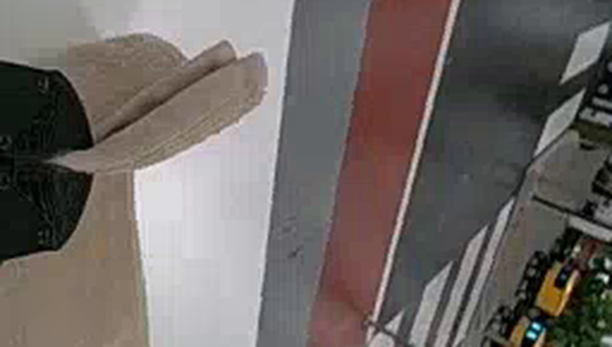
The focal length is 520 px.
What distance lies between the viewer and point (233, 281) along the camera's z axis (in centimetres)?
56.8

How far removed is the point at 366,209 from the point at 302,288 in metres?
0.613

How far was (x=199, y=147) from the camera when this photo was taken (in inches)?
17.53

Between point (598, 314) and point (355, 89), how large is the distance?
346.24 inches

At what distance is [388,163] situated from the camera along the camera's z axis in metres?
3.030

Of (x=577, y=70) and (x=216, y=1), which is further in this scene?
(x=577, y=70)

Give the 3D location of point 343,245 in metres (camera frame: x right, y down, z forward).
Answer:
(0.205, 0.409, 3.005)

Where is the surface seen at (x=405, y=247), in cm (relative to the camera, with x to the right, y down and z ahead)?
(71.2, 53.8, 385.0)

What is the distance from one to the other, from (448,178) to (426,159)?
1.869 feet

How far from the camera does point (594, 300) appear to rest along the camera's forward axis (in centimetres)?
936.4

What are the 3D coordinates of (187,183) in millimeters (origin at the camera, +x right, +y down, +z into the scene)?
(-105, 8, 452)

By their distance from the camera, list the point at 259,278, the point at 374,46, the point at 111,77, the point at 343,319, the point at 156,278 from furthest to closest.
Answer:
the point at 343,319, the point at 374,46, the point at 259,278, the point at 156,278, the point at 111,77

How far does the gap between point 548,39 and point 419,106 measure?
2383mm

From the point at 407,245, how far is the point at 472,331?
381.6cm

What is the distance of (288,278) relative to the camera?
2.620 m

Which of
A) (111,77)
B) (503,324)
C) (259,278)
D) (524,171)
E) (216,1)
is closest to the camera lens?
(111,77)

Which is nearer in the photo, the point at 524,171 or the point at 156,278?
the point at 156,278

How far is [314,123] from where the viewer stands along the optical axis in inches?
88.71

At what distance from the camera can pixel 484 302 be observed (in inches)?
275.40

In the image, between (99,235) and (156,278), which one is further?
(156,278)

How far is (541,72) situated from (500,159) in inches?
34.92

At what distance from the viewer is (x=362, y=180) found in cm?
285.6

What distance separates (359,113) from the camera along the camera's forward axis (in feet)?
8.354
